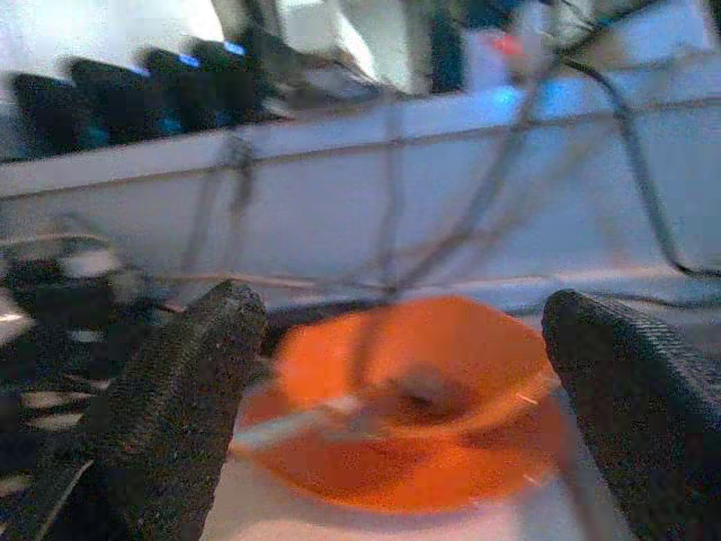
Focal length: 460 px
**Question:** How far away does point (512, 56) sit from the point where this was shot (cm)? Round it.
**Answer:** The camera is 45 centimetres from point (512, 56).

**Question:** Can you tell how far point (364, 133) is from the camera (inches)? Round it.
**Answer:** Close to 18 inches.

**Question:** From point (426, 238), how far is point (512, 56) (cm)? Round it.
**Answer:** Approximately 20 centimetres.

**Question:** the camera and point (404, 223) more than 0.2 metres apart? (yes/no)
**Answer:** yes

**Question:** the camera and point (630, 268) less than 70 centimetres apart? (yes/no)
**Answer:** yes

